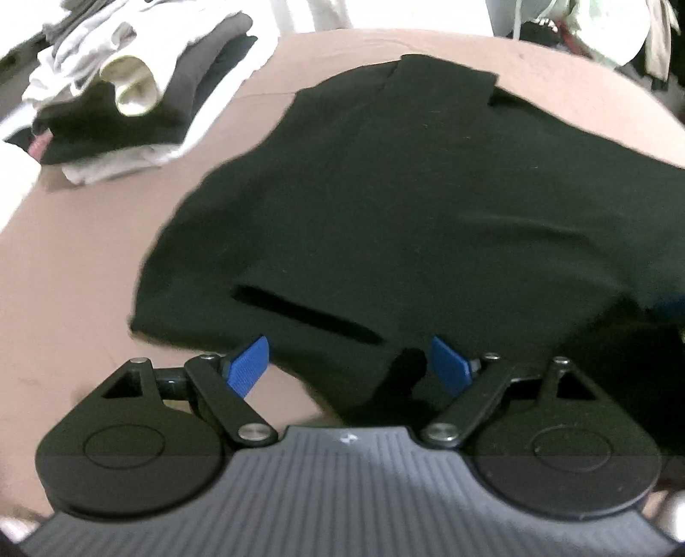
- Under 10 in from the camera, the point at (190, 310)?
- Yes
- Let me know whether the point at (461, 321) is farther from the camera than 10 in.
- No
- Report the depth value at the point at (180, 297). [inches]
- It's roughly 7.5 in from the lens.
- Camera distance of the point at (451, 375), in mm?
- Approximately 114 mm.
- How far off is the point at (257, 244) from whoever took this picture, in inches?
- It's about 8.1 in away.
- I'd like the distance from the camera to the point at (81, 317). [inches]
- Depth: 8.3 in.
